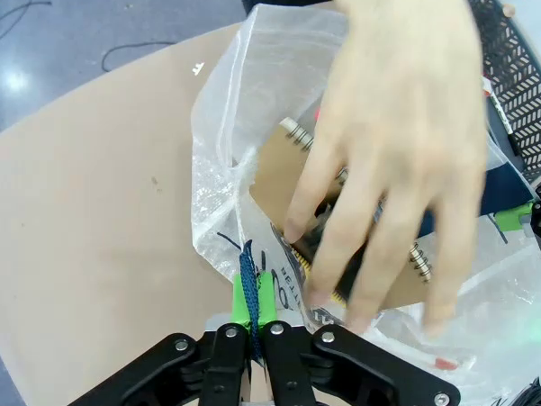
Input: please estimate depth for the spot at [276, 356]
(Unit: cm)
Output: Roughly 9 centimetres from the viewpoint.
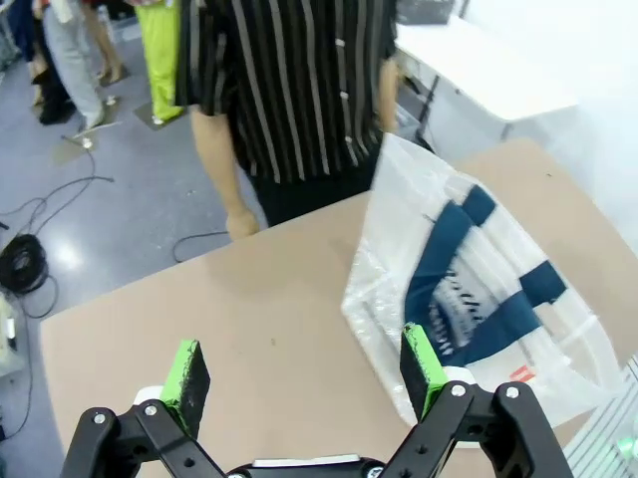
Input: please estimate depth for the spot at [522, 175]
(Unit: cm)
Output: Roughly 74 centimetres from the viewpoint.
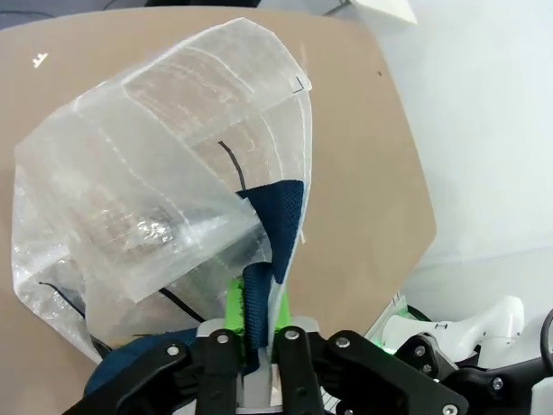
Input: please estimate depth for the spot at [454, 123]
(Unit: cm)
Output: Roughly 115 centimetres from the viewpoint.
